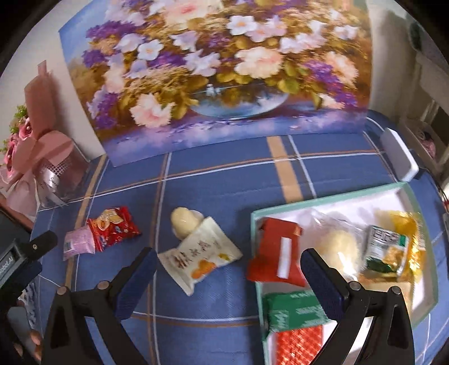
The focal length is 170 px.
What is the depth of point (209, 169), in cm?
28.4
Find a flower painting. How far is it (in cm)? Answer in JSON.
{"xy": [219, 70], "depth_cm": 21.5}
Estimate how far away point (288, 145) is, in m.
0.29
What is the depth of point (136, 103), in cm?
24.4
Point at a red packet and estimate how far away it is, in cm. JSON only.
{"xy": [276, 257], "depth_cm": 15.2}
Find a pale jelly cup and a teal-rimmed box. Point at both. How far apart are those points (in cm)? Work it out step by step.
Pale jelly cup: at (184, 218), depth ≈ 20.6 cm
Teal-rimmed box: at (331, 201), depth ≈ 19.8 cm
Difference in the image plane ≈ 19.1 cm
Depth difference = 20.6 - 19.8 = 0.8 cm
Straight-line distance = √(difference in the image plane² + depth difference²) = √(19.1² + 0.8²) = 19.1 cm
